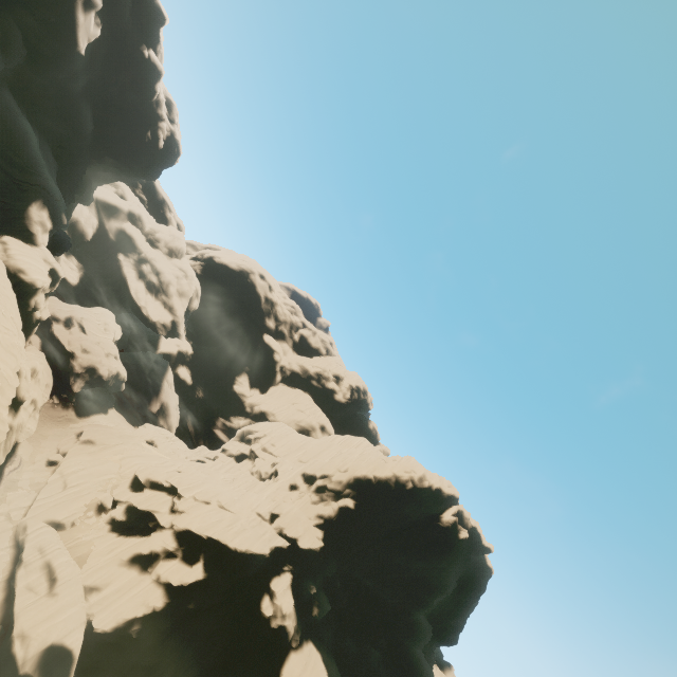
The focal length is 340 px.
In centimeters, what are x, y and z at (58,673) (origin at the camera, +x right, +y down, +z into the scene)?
(-2082, 2491, 2519)

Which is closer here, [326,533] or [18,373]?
[18,373]

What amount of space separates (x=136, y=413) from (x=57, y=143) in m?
48.3

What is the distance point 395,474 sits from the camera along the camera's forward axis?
45.4 meters

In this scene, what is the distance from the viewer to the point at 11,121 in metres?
34.8

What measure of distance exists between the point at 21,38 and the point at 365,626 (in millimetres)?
73231

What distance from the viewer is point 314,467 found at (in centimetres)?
4938

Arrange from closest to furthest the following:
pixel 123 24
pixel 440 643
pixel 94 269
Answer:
pixel 123 24, pixel 440 643, pixel 94 269

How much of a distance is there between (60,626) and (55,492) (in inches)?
526

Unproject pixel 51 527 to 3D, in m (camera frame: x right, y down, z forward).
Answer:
(-27.28, 17.94, 32.16)

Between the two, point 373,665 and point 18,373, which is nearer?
point 18,373

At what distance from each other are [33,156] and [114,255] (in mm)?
41043

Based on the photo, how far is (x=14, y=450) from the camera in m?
36.1

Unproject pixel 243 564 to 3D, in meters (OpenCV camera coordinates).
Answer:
(-9.44, 22.52, 33.75)

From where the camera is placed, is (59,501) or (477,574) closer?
(59,501)

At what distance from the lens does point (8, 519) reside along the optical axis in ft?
103

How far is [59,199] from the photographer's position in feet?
134

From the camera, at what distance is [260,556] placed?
34500 mm

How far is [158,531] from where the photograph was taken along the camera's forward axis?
113ft

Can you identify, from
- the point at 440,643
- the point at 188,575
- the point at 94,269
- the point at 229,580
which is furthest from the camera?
the point at 94,269

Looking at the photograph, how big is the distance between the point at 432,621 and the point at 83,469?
51350 millimetres

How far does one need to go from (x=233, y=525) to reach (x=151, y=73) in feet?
210

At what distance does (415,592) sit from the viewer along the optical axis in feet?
143
